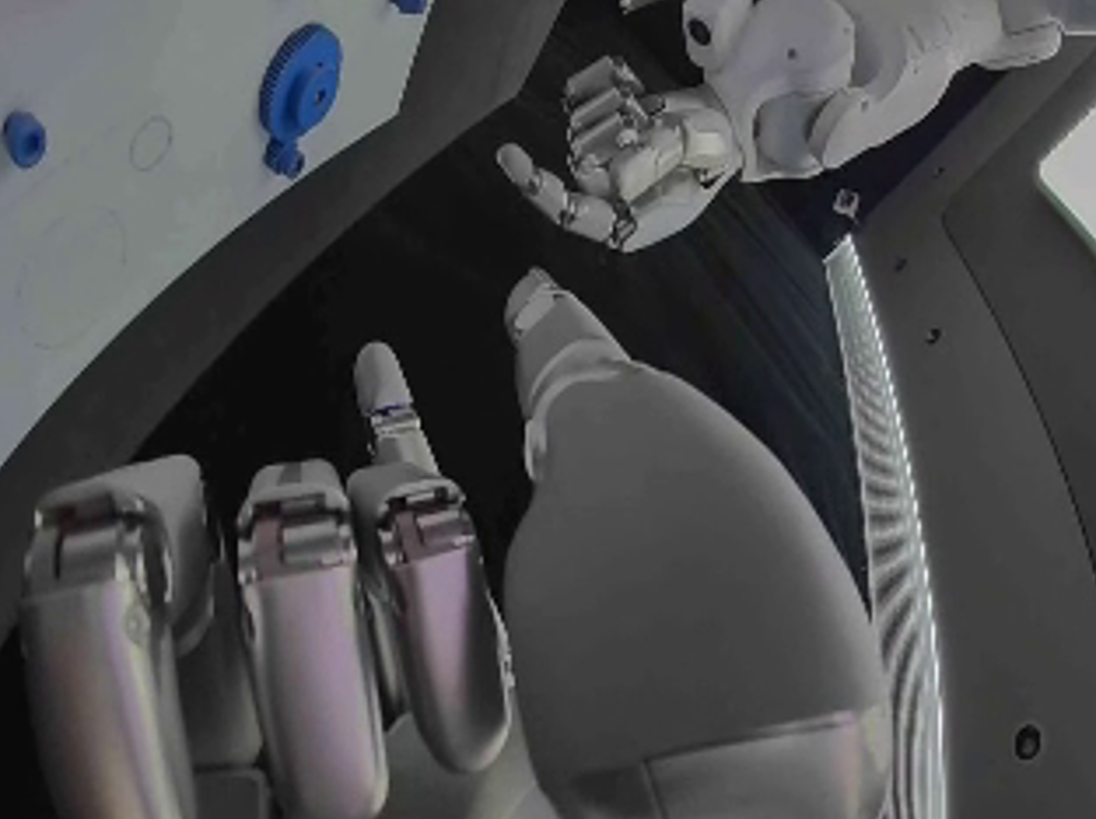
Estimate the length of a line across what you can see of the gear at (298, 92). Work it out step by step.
Physical span ≈ 7.6 cm
Opposite edges: (273, 170), (320, 27)
Span in pixels = √((320 − 273)² + (170 − 27)²) = 151 px
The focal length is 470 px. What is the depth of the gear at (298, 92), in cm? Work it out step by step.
Distance from the camera = focal length × physical span / span in pixels = 470 × 7.6 / 151 = 23.7 cm
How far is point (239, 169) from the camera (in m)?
0.237
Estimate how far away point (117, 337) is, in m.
0.212
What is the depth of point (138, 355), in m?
0.238
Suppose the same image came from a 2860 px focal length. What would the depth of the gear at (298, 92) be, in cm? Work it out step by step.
Distance from the camera = focal length × physical span / span in pixels = 2860 × 7.6 / 151 = 143.9 cm
